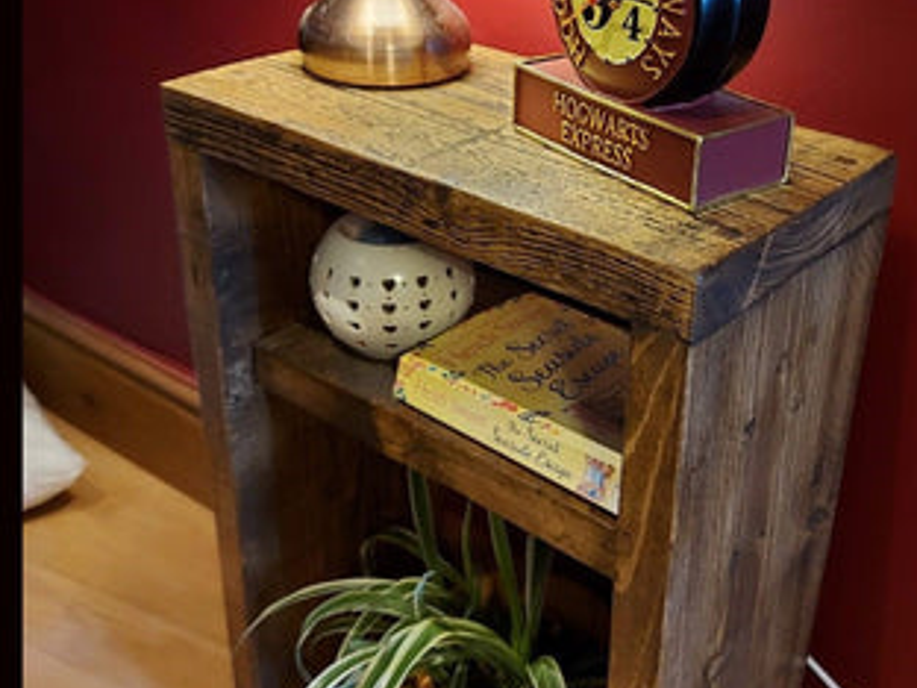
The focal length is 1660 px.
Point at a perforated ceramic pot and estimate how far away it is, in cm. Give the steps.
Position in the image: (386, 286)
Edges: (313, 266), (468, 310)
Span in the image = sqrt((468 - 313)**2 + (310 - 266)**2) = 161 px
Real span ~ 11.2 cm
Distance from the camera = focal length * real span / span in the image = 1660 * 11.2 / 161 = 115.5 cm
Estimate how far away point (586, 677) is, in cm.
128.3
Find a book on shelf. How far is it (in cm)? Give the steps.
Position in the image: (530, 389)
Edges: (424, 342), (621, 430)
Span in the image = sqrt((621 - 424)**2 + (430 - 342)**2) = 216 px
Real span ~ 14.2 cm
Distance from the camera = focal length * real span / span in the image = 1660 * 14.2 / 216 = 109.1 cm
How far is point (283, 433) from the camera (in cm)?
130.2
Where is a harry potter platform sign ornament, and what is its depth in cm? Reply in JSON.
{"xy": [659, 27], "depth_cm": 97.4}
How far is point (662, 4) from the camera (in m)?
0.969
